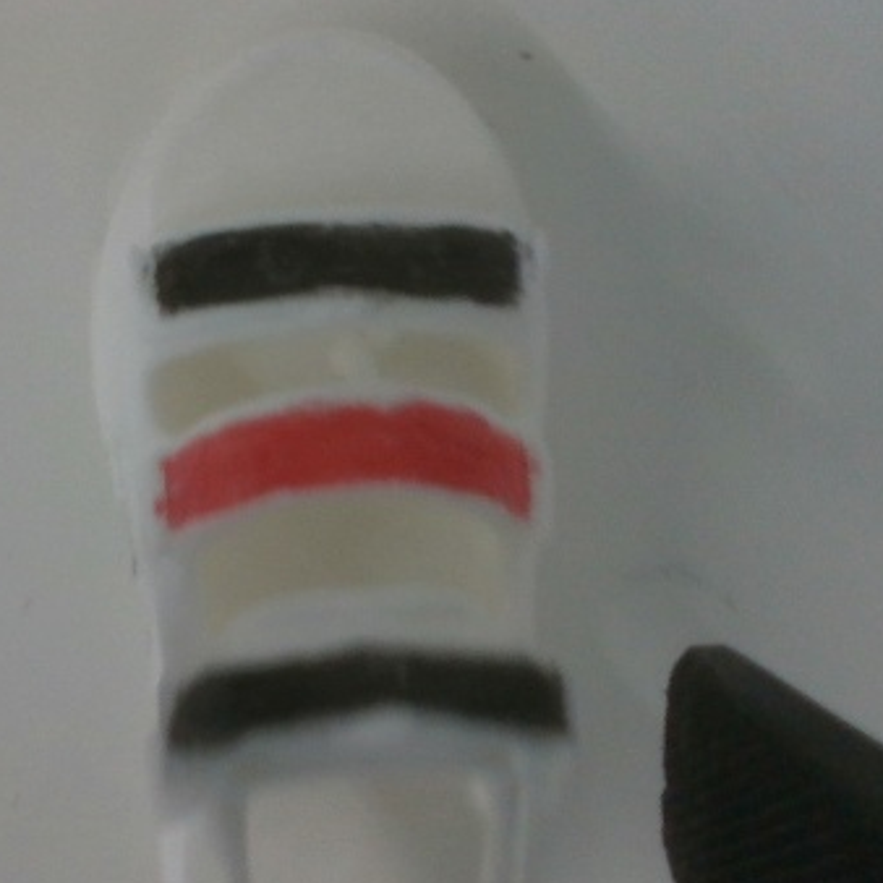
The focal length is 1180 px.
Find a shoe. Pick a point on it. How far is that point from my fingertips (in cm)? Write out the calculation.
Where the fingertips would meet: pixel (329, 739), depth ≈ 11.9 cm
Shoe: pixel (340, 476), depth ≈ 12.7 cm
Forward = object depth − fingertip depth = 12.7 − 11.9 = 0.8 cm
Right of the fingertips ≈ 0.1 cm
Down from the fingertips ≈ -2.6 cm
Total distance = √(forward² + right² + down²) = √(0.8² + 0.1² + (-2.6)²) = 2.7 cm
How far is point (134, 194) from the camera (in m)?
0.14
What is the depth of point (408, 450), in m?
0.13
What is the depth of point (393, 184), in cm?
13.9
